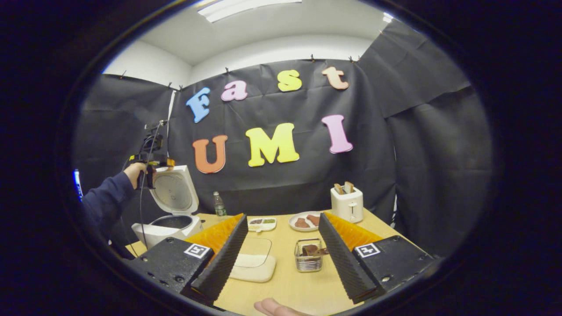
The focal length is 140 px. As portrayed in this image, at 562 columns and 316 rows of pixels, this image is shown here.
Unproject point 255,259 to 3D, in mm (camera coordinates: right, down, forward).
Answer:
(-87, 368, 348)

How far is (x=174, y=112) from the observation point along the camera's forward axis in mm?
947

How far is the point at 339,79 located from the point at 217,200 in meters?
1.341

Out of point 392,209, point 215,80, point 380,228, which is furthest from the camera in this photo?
point 215,80

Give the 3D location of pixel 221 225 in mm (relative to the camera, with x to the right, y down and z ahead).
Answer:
(-59, 71, 113)

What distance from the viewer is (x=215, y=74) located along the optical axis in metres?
1.000

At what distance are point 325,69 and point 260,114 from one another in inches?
29.10

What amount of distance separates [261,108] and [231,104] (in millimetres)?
254

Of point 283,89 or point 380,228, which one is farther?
point 283,89

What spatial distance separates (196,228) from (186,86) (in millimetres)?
1445

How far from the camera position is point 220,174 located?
3.109 feet

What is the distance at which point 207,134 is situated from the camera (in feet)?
3.198

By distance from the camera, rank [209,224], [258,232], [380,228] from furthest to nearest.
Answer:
1. [209,224]
2. [258,232]
3. [380,228]

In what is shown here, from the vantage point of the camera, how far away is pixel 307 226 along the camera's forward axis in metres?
0.575

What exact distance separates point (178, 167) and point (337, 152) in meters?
0.895

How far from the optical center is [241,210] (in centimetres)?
92.0

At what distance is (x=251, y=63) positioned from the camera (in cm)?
99.7

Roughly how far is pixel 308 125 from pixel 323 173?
386 millimetres

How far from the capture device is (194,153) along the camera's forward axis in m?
0.963

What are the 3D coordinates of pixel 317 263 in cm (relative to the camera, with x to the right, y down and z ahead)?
(9.4, 30.9, 26.8)

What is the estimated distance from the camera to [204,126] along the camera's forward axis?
97.6 centimetres

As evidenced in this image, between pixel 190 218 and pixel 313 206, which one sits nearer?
pixel 190 218

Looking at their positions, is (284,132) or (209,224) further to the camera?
(284,132)
